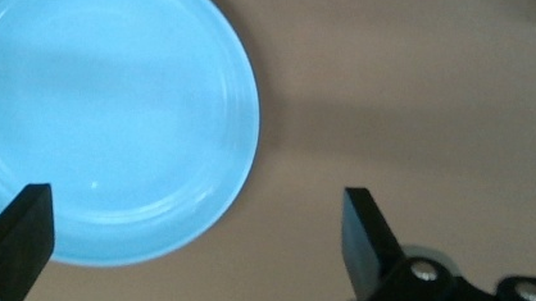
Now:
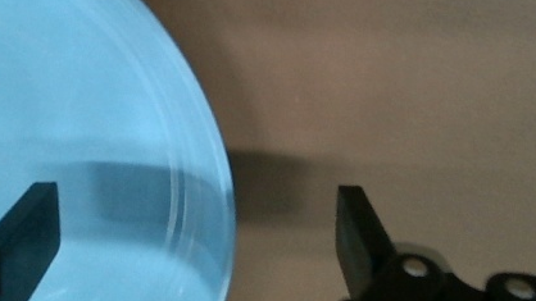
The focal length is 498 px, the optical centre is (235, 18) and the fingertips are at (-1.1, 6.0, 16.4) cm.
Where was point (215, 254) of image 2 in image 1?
[245, 147]
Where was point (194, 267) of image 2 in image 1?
[233, 155]
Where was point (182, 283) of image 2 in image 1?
[226, 164]
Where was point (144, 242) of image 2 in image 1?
[206, 142]
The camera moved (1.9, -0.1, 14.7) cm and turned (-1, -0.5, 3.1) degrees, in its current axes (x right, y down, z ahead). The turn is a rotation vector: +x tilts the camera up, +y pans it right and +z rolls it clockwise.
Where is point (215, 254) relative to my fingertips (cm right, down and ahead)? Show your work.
In image 1: (245, 147)
Lens distortion: small
Corrected for the turn = (245, 147) rotated by (1, 0.5, -3.1) degrees = (256, 137)
Disparity in y = 137 − 254 = -117 px
Pixels from centre = 137 − 18 = 119 px
Depth = (focal length × move down − pixels from centre × move ahead) / disparity = (498 × (-0.1) − 119 × 14.7) / (-117) = (-49.8 − 1749.3) / (-117) = -1799.1 / (-117) = 15.4 cm
Right of the camera = (x − centre x) × depth / focal length = (215 − 235) × 15.4 / 498 = -0.6 cm
Down from the camera = (y − centre y) × depth / focal length = (254 − 18) × 15.4 / 498 = 7.3 cm
From the fingertips = (right, down, depth) − fingertips = (-0.6, 7.3, 15.4) − (-1.1, 6.0, 16.4) = (0.5, 1.3, -1.0) cm
Between the fingers? maybe
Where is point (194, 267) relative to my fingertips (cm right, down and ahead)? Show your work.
In image 1: (233, 155)
Lens distortion: small
Corrected for the turn = (233, 155) rotated by (1, 0.5, -3.1) degrees = (244, 145)
Disparity in y = 145 − 267 = -122 px
Pixels from centre = 145 − 18 = 127 px
Depth = (focal length × move down − pixels from centre × move ahead) / disparity = (498 × (-0.1) − 127 × 14.7) / (-122) = (-49.8 − 1866.9) / (-122) = -1916.7 / (-122) = 15.7 cm
Right of the camera = (x − centre x) × depth / focal length = (194 − 235) × 15.7 / 498 = -1.3 cm
Down from the camera = (y − centre y) × depth / focal length = (267 − 18) × 15.7 / 498 = 7.8 cm
From the fingertips = (right, down, depth) − fingertips = (-1.3, 7.8, 15.7) − (-1.1, 6.0, 16.4) = (-0.2, 1.8, -0.7) cm
Between the fingers? no
